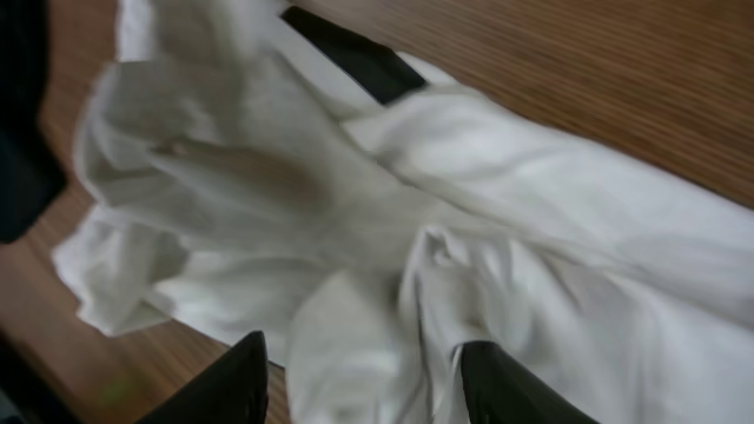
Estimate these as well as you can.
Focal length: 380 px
How far should I advance the hand so its fingertips are level with the white cloth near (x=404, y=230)?
(A) 0.055 m
(B) 0.034 m
(C) 0.087 m

C

How far apart sideways are the gripper tips and the white cloth, and in what direction?

right by 0.014 m

